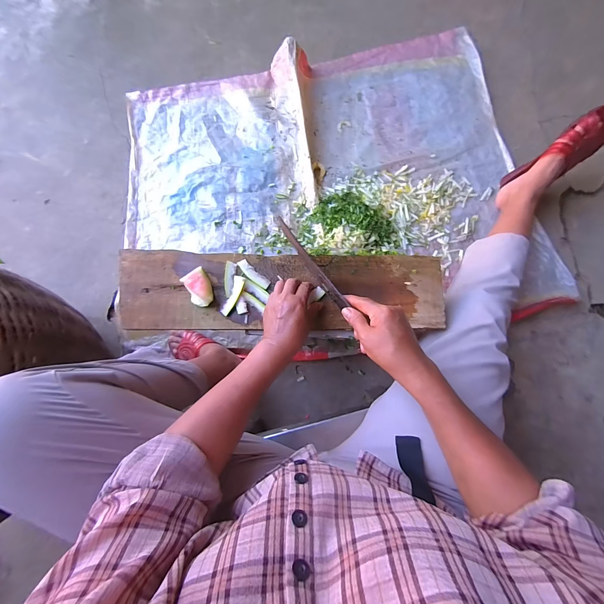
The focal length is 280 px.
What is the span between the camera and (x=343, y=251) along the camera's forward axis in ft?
1.821

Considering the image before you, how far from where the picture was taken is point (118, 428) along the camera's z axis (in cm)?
32.1

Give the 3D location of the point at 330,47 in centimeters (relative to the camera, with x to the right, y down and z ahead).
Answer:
(9.0, -81.3, 90.7)

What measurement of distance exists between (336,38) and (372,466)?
3.898 feet

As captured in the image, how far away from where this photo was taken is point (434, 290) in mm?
515

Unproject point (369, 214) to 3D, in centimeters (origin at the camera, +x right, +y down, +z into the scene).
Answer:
(17.7, -22.8, 74.3)

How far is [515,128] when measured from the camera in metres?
0.798

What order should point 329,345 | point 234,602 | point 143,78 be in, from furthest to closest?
1. point 143,78
2. point 329,345
3. point 234,602

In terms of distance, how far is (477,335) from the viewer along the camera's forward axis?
1.582 feet

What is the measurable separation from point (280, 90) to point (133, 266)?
2.197ft

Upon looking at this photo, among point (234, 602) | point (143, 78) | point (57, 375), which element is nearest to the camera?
point (234, 602)

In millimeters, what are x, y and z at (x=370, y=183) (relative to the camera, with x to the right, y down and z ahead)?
(191, -329, 785)

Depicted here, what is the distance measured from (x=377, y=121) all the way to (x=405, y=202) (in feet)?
0.889

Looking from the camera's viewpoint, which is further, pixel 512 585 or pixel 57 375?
pixel 57 375

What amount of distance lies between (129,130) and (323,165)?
625 millimetres

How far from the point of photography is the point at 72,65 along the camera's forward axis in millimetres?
953

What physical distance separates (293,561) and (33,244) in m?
1.051

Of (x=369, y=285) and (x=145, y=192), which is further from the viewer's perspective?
(x=145, y=192)

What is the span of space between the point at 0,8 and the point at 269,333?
64.65 inches

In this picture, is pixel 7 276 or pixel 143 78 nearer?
pixel 7 276

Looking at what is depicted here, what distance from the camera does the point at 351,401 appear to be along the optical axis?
27.38 inches

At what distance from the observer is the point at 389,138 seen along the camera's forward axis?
820 mm

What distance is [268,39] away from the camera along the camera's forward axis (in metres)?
0.918
